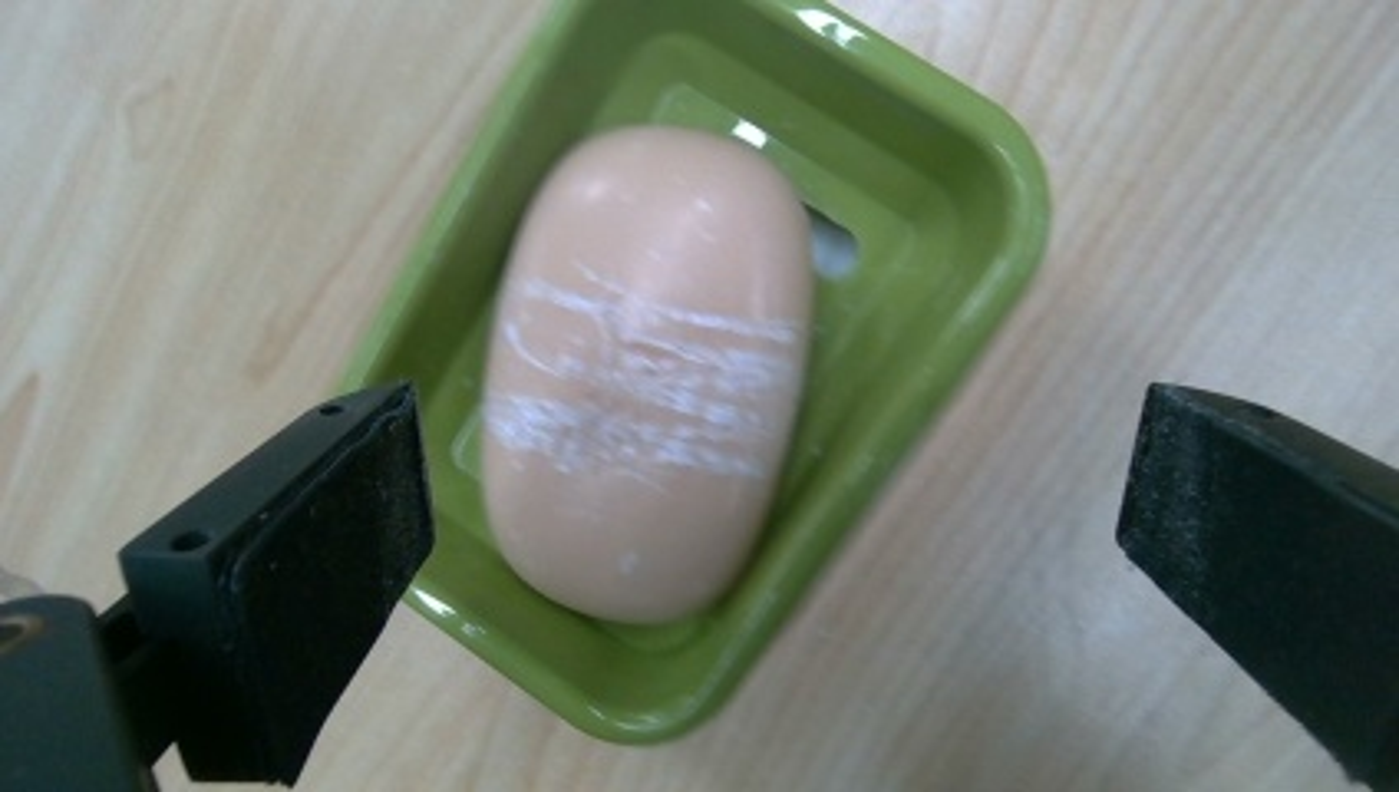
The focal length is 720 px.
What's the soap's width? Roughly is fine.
5cm
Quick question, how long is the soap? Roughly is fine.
9cm
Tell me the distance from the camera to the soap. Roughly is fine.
11cm
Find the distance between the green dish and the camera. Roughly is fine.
12cm
